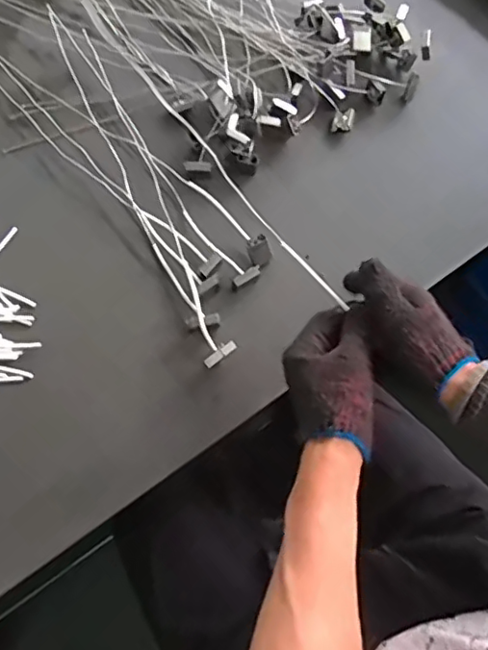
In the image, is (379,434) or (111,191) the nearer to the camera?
(379,434)

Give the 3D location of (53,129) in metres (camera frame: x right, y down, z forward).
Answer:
(-0.259, -0.267, 0.773)

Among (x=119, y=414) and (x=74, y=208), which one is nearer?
(x=119, y=414)

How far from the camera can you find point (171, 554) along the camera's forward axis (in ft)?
2.055

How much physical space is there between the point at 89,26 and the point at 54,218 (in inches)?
13.80

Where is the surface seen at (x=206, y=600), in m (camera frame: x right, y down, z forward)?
(-0.037, 0.272, 0.612)

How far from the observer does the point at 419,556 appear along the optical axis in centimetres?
57.3

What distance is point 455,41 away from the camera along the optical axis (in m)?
0.828

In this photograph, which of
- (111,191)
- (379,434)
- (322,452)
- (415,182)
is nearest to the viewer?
(322,452)

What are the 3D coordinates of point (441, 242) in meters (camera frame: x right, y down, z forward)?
(0.287, -0.121, 0.834)

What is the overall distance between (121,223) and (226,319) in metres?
0.192

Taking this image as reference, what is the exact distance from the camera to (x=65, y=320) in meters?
0.691

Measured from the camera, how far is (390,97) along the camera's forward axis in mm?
776

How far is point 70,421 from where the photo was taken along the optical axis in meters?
0.670

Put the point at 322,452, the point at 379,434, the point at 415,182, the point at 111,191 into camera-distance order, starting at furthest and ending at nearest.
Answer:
1. the point at 415,182
2. the point at 111,191
3. the point at 379,434
4. the point at 322,452

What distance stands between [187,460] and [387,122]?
0.525 meters

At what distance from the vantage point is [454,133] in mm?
807

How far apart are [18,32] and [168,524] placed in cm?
74.3

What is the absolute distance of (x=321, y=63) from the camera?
0.761 metres

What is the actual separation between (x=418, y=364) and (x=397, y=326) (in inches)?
1.40

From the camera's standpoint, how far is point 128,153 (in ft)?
2.493

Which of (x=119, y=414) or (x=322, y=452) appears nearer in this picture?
(x=322, y=452)

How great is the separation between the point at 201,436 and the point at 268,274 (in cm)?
19.6
